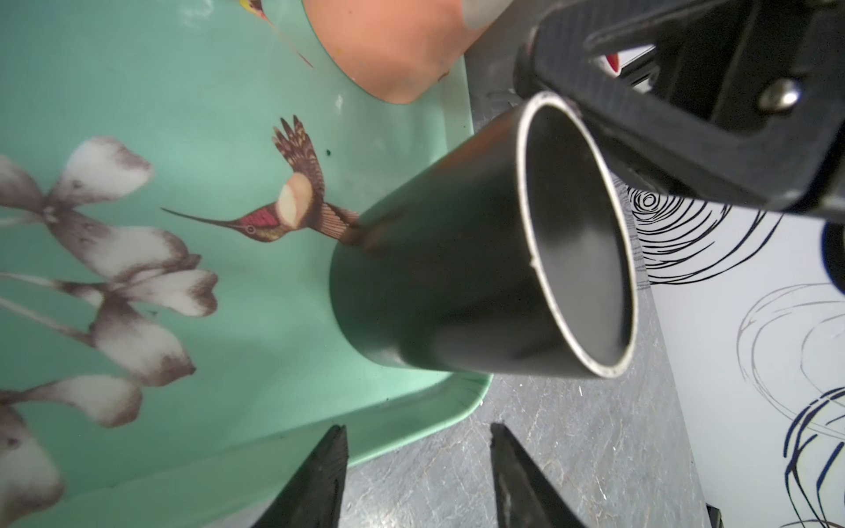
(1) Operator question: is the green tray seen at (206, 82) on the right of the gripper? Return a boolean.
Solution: False
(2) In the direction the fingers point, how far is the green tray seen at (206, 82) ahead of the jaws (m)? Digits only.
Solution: 0.07
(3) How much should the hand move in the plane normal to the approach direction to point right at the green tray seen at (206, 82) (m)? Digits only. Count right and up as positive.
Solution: -0.08, 0.10
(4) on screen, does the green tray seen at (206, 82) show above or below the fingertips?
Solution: Above
